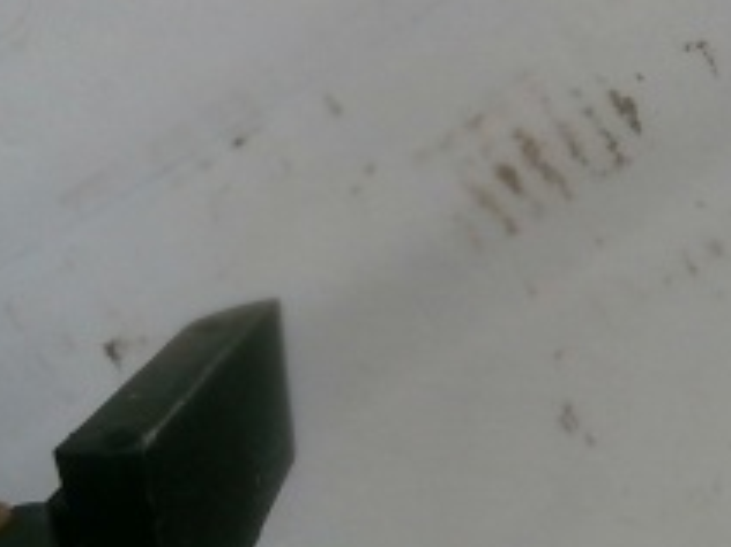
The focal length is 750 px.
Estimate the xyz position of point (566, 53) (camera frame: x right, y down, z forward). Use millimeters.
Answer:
(66, -72, 244)

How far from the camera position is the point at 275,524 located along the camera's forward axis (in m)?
0.238

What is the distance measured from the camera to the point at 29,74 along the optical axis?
25.5 cm

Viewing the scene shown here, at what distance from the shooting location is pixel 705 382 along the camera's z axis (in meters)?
0.232

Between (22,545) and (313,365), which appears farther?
(313,365)

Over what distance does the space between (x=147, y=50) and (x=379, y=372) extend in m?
0.124

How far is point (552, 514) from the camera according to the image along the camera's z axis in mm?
232

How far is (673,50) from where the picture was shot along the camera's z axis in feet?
0.792

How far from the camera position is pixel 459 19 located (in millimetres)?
247

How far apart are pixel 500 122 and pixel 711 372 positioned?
4.22 inches

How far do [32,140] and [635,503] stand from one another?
0.222 m

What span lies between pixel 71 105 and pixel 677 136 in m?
0.193

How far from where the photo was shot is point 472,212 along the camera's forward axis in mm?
241

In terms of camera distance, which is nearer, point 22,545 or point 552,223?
point 22,545

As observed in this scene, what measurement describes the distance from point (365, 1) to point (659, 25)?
0.097m

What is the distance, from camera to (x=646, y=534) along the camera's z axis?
0.229 meters

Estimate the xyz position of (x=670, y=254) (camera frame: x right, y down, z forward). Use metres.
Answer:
(0.100, -0.007, 0.236)

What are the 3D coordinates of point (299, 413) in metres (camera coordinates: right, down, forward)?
(-0.020, 0.044, 0.240)

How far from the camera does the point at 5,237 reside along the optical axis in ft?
0.824

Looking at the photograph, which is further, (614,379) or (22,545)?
(614,379)

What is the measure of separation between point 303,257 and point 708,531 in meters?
0.159
